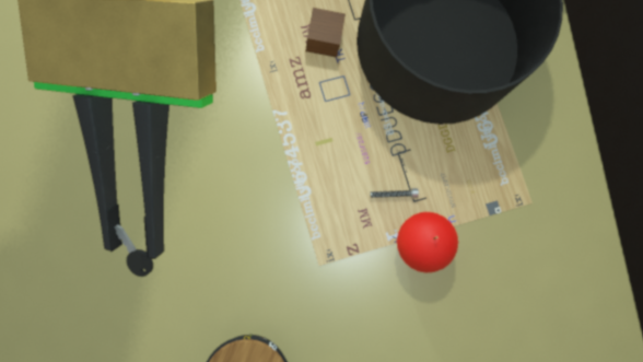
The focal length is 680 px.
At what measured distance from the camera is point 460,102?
27.39 inches

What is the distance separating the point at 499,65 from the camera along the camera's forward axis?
0.797 meters

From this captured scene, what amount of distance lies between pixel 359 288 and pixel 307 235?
0.262 feet

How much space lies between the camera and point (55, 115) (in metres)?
0.746

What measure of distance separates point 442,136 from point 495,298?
0.191 m

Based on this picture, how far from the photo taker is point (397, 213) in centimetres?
75.3

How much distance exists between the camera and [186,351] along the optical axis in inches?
27.74

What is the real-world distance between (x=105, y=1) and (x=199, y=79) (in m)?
0.071

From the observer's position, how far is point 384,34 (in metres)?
0.793

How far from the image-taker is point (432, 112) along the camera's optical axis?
2.422ft

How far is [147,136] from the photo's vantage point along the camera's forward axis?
0.423 metres

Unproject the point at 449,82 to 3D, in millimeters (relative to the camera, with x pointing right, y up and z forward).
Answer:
(149, 114, 787)

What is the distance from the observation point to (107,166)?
45.3 cm

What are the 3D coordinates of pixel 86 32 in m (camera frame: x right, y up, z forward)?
(-0.141, 0.089, 0.411)

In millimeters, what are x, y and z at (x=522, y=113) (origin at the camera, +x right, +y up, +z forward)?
(234, 79, 792)

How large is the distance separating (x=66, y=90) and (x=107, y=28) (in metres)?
0.057
